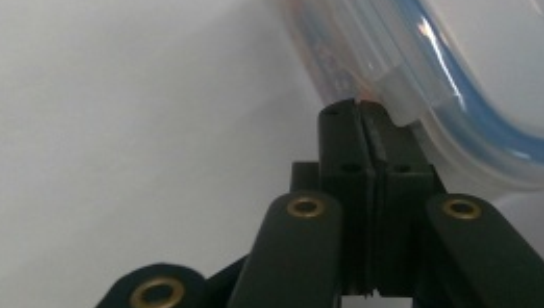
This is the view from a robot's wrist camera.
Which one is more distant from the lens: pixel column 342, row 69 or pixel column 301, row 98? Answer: pixel column 301, row 98
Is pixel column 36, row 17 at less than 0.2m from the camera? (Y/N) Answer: Y.
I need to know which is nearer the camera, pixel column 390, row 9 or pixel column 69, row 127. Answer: pixel column 390, row 9
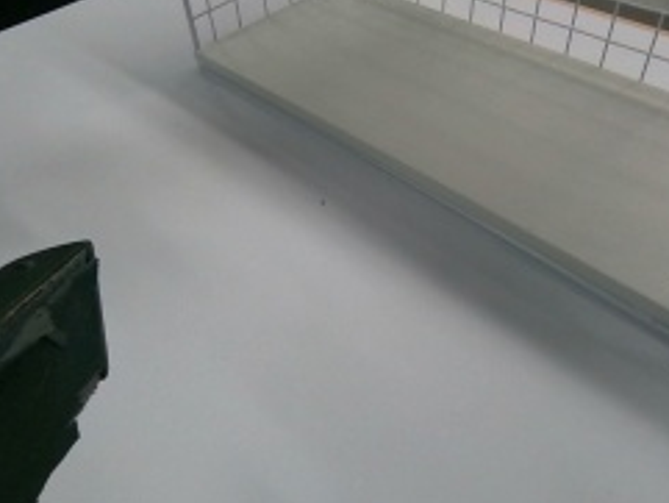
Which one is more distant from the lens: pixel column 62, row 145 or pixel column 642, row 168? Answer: pixel column 62, row 145
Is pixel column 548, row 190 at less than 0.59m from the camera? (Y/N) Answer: Y.
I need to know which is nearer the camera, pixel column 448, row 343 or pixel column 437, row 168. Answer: pixel column 448, row 343
